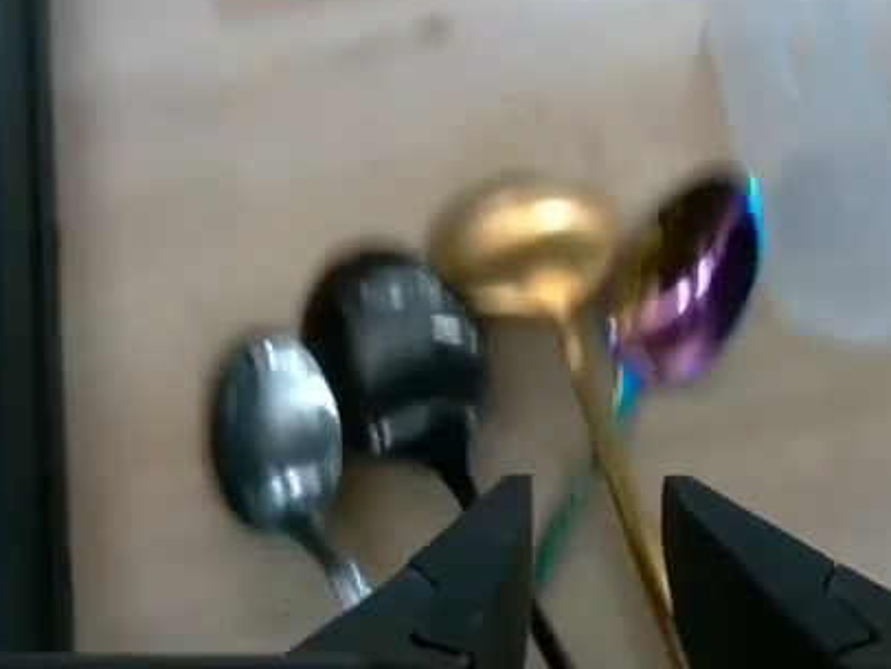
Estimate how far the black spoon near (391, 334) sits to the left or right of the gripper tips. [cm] left: 4.7
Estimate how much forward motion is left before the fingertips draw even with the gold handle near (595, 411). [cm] 7.7
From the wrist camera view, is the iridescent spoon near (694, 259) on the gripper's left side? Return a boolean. False
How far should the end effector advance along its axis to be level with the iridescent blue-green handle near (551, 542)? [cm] 5.8
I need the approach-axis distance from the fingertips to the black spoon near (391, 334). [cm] 7.2
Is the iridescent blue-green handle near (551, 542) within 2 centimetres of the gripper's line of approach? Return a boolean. False
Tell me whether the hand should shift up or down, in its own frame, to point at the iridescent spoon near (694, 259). up
